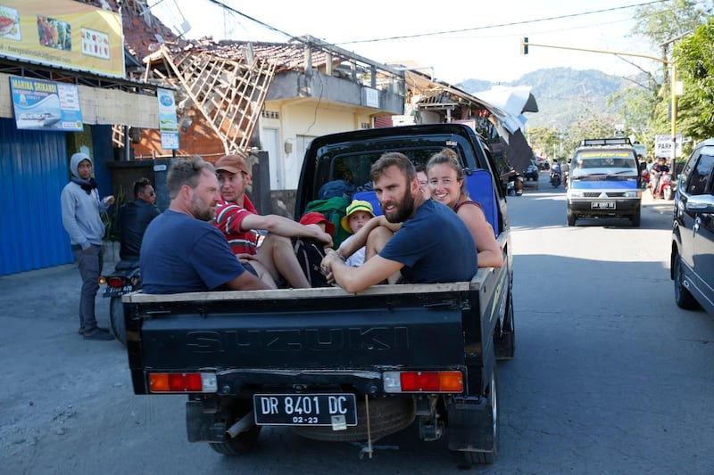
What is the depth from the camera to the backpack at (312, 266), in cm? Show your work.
Opposite edges: (308, 238), (314, 287)
True size across the line of sight ≈ 34.9 cm
Size in the image = √((314 - 308)² + (287 - 238)²) = 49 px
Focal length ≈ 620 px
Depth = focal length × true size / size in the image = 620 × 34.9 / 49 = 441.6 cm
